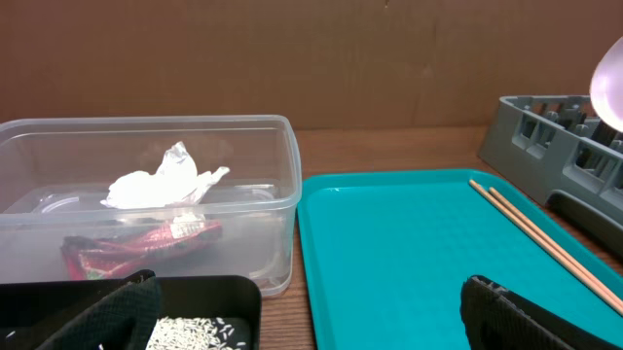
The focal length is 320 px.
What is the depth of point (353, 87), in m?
0.594
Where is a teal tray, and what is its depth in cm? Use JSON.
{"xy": [419, 254], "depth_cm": 34.3}
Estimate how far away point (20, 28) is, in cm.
49.5
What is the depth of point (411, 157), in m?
0.543
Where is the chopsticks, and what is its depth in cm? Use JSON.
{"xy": [545, 242], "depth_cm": 36.0}
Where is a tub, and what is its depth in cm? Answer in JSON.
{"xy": [263, 175], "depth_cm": 42.5}
